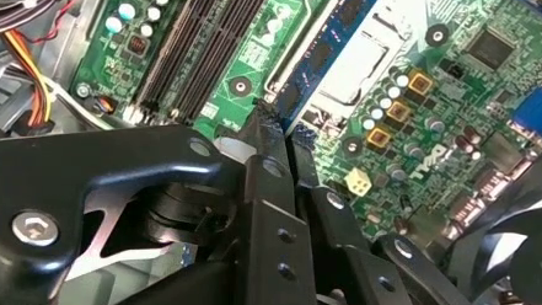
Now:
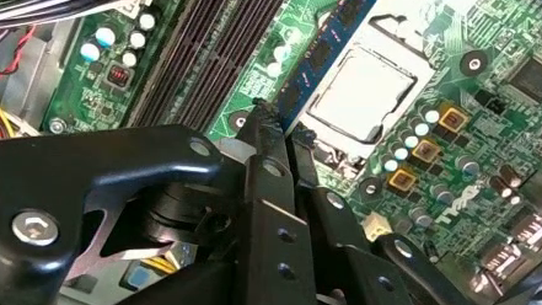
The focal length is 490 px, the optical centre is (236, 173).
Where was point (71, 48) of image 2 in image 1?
[97, 22]
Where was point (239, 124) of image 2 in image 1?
[238, 89]
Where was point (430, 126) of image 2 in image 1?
[401, 89]
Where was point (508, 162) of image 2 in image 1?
[470, 123]
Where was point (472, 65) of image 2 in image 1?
[436, 37]
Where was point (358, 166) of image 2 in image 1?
[341, 126]
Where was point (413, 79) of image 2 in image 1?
[385, 48]
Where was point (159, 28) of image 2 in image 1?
[171, 5]
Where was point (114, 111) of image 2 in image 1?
[132, 77]
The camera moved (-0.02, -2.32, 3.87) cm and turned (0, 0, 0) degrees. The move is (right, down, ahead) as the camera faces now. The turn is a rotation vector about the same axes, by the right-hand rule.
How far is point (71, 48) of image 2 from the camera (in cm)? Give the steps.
Same point in image 1: (97, 22)
Lens distortion: small
Corrected for the turn = (97, 22) rotated by (0, 0, 0) degrees = (97, 22)
Disparity in x = 97 - 71 = 26 px
Pixels from centre = 97 - 236 = -139 px
Depth = (focal length * move right - pixels from centre * move ahead) / disparity = (490 * (-0.02) - (-139) * 3.87) / 26 = (-9.8 - (-537.93)) / 26 = 528.13 / 26 = 20.3 cm
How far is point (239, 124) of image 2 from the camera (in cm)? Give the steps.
Same point in image 1: (238, 89)
Lens distortion: small
Corrected for the turn = (238, 89) rotated by (0, 0, 0) degrees = (238, 89)
Disparity in y = 89 - 124 = -35 px
Pixels from centre = 89 - 173 = -84 px
Depth = (focal length * move down - pixels from centre * move ahead) / disparity = (490 * (-2.32) - (-84) * 3.87) / (-35) = (-1136.8 - (-325.08)) / (-35) = -811.72 / (-35) = 23.2 cm
